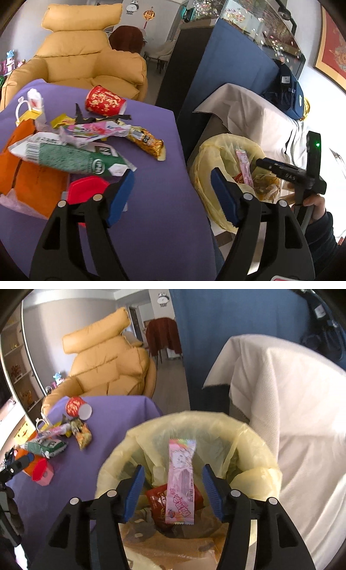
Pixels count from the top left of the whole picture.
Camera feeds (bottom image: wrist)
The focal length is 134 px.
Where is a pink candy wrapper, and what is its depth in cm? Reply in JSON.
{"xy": [181, 483], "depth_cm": 16.0}
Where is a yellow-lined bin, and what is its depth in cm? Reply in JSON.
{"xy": [255, 440], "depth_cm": 14.7}
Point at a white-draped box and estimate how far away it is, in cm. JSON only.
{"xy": [281, 396], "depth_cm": 17.4}
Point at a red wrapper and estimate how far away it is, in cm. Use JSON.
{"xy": [156, 500], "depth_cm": 16.1}
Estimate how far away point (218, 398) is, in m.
0.499
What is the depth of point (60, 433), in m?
0.258
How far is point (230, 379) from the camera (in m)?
0.372
